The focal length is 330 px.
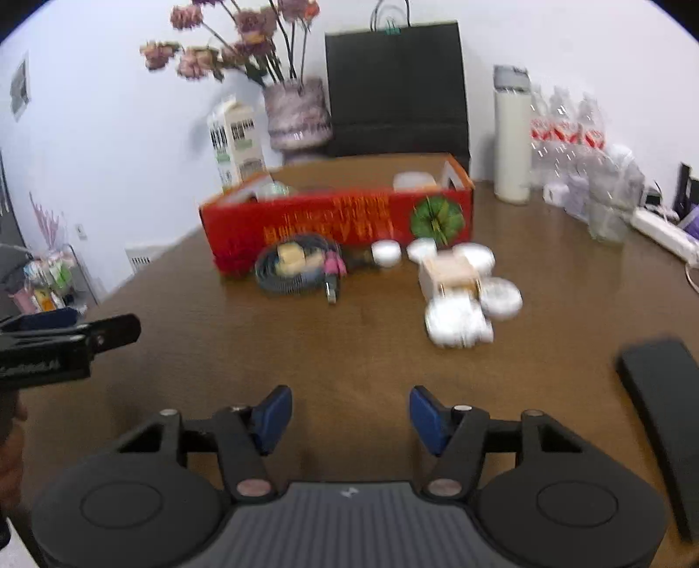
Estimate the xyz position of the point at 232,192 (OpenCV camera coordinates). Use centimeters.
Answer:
(-17.4, -18.0, 43.2)

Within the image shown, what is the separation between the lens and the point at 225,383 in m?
0.214

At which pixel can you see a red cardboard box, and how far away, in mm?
(341, 219), 337 mm

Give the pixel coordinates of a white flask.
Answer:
(511, 136)

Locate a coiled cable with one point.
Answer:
(297, 269)

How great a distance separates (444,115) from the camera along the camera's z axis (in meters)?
0.462

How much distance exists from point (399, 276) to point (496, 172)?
32.8 centimetres

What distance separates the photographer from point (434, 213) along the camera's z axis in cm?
31.4

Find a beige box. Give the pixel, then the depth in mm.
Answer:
(448, 273), 234 mm

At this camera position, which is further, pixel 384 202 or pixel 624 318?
pixel 384 202

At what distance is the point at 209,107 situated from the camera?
2.179ft

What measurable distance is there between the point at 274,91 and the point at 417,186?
0.347 m

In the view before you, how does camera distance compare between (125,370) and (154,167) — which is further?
(154,167)

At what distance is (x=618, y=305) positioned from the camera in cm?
22.7

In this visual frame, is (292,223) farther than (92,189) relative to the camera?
No

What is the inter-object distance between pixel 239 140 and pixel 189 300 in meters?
0.368

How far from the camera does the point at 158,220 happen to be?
93.6 cm

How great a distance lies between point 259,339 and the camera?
250 millimetres

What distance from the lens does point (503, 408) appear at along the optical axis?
17.0 centimetres

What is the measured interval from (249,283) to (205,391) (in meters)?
0.147

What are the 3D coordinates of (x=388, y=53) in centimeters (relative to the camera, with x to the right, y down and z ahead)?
(6.4, -45.3, 42.8)
